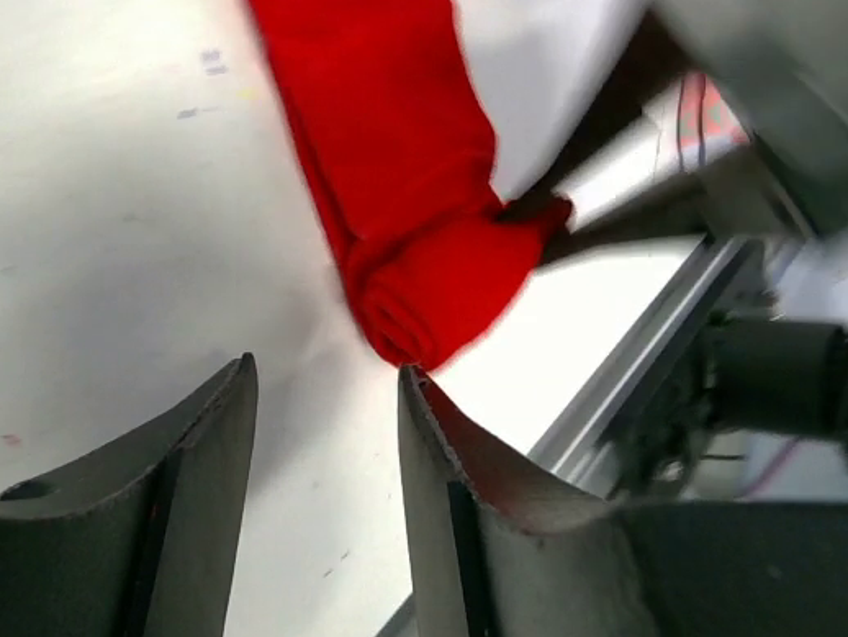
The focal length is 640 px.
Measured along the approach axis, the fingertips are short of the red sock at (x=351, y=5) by 10.3cm.
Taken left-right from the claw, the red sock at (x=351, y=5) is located 0.5cm right.
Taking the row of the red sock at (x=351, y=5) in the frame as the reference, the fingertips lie below it.
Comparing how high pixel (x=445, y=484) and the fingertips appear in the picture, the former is lower.
